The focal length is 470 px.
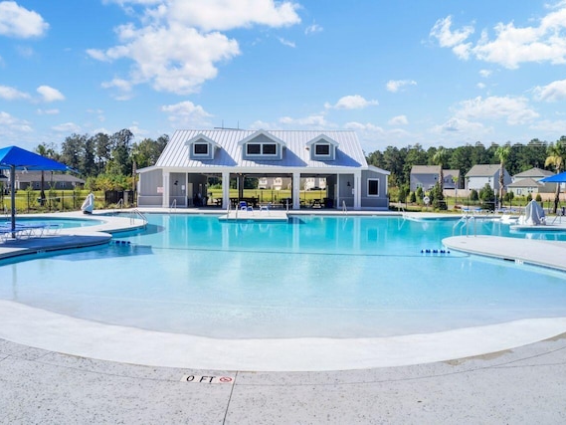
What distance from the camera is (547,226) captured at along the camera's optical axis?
2045cm

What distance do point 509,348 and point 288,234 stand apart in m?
13.6

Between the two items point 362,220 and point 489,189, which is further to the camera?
point 489,189

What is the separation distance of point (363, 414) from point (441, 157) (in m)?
43.8

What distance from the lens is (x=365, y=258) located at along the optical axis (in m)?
13.0

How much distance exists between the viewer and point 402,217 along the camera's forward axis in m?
26.9

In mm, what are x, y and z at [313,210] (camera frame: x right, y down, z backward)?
(1924, -126, -29269)

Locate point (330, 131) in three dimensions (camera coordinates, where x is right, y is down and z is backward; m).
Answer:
(3.48, -5.88, -34.15)

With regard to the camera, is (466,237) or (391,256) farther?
(466,237)

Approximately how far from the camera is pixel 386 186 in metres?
31.0

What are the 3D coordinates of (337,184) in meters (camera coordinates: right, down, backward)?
(3.63, -1.86, -31.14)

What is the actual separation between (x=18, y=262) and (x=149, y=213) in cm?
1562

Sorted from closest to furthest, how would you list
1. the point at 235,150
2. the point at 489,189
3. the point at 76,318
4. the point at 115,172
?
the point at 76,318 → the point at 235,150 → the point at 489,189 → the point at 115,172

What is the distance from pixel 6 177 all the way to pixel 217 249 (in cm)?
6690

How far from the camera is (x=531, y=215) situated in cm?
2066

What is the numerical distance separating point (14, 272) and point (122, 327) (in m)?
5.82

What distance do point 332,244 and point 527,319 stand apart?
9401 mm

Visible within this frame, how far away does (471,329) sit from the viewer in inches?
238

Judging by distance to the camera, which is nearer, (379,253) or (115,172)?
(379,253)

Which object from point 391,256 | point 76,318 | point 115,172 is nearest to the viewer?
point 76,318

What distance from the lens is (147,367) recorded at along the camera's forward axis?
4.18 meters

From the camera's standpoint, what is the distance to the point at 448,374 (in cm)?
409

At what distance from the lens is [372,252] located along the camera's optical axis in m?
14.1
